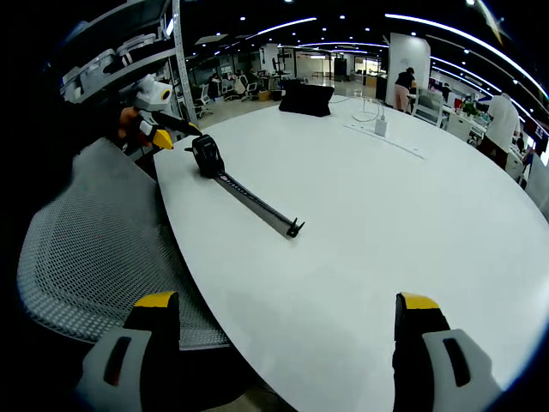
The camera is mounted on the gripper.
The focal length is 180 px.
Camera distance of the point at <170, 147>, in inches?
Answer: 10.0
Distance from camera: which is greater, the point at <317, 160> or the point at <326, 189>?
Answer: point at <317, 160>
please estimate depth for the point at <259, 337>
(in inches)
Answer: 6.1
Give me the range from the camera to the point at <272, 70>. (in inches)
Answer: 169.9
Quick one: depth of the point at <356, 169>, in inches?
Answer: 13.9
